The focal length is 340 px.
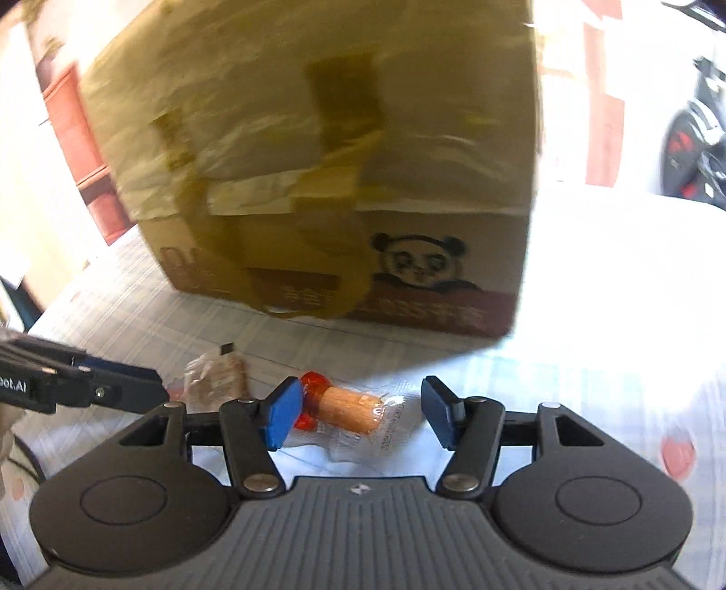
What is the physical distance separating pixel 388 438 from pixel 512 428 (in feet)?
0.267

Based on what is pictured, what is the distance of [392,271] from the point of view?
0.174 metres

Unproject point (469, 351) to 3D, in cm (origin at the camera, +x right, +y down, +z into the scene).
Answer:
(6.1, 2.7, 18.1)

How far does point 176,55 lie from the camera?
117 mm

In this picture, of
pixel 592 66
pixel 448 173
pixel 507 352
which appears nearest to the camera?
pixel 448 173

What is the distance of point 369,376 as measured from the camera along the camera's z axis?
0.183 meters

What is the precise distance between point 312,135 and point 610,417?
0.194 meters

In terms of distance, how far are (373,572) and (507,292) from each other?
5.78 inches

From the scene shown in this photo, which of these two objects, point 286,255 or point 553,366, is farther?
point 286,255

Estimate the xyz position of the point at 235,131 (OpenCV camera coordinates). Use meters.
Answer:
(-0.061, -0.084, 0.143)

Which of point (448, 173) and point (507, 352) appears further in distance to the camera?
point (507, 352)

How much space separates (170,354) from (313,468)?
15.1 cm

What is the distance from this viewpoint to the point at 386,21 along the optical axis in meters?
0.089

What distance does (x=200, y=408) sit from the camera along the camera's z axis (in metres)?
0.182

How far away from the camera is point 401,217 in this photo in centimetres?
14.9

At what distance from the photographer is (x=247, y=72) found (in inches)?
4.64

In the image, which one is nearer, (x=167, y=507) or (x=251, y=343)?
(x=167, y=507)

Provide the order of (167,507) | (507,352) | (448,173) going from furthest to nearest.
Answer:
1. (507,352)
2. (448,173)
3. (167,507)

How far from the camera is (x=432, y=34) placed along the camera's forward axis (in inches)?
3.46

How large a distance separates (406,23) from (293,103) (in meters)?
0.059

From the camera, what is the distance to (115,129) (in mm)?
167

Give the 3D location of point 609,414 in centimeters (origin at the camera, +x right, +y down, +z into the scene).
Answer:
(12.4, 5.5, 12.9)

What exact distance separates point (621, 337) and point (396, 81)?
0.601 ft
